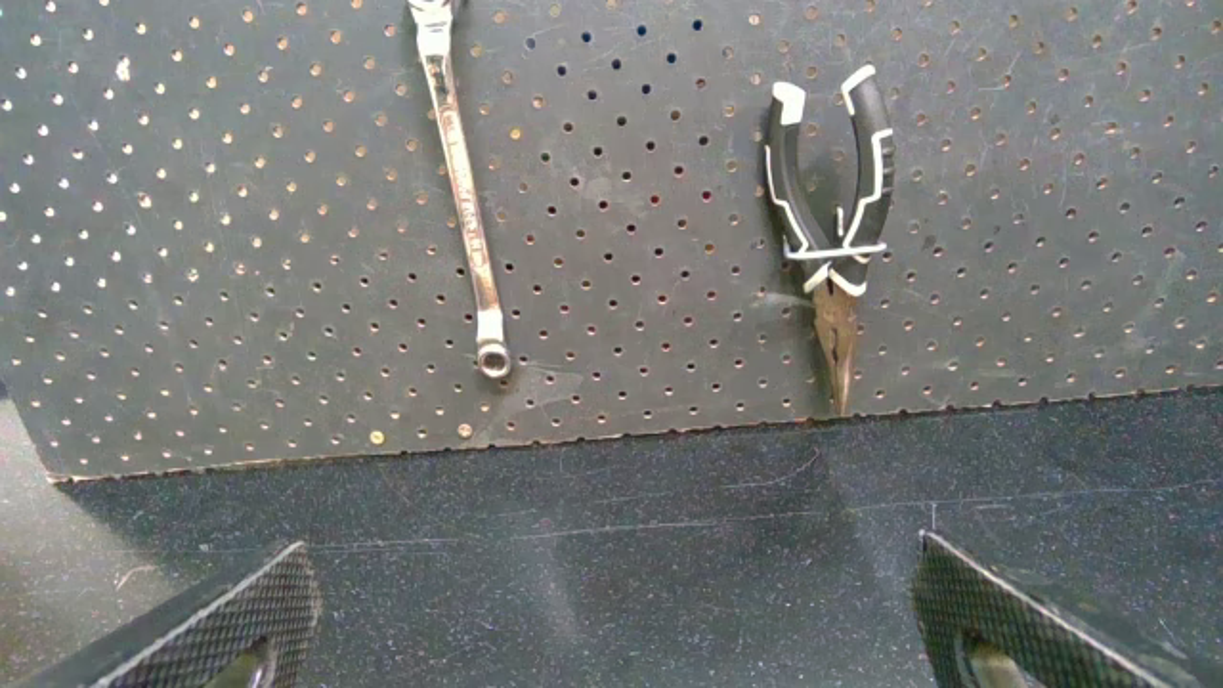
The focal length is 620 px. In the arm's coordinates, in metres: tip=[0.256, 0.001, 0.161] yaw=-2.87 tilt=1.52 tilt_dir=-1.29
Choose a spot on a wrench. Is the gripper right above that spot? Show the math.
Wrench: pixel (463, 192)
Where the gripper would land: below the picture
Offset right in the picture ≈ -0.080 m
Offset up in the picture ≈ 0.225 m
Picture right, in the arm's axes = (cos(yaw), sin(yaw)) = (cos(-2.87), sin(-2.87)) = (-0.963, -0.268)
Picture up, in the arm's axes = (-sin(yaw), cos(yaw)) = (0.268, -0.963)
Move = offset right · picture right + offset up · picture up = -0.080 · (-0.963, -0.268) + 0.225 · (0.268, -0.963) = (0.137, -0.195) m
New position = tip + move = (0.256, 0.001) + (0.137, -0.195) = (0.393, -0.194) m
Length of the move = √(0.137² + (-0.195)²) = 0.238 m
Lined up (within 0.02 m)? 0.238 ≥ 0.02, so no
